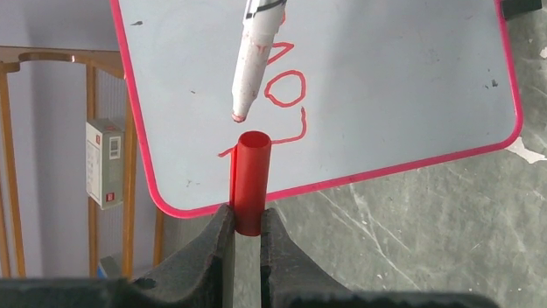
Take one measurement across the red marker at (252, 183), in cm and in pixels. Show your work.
Actual size ≈ 1.3 cm
Edge pixels: (230, 181), (266, 185)
Size in the image = sqrt((266 - 230)^2 + (185 - 181)^2) = 36 px
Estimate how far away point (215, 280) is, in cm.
7.8
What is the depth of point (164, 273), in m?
0.08
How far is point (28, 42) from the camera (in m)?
0.54
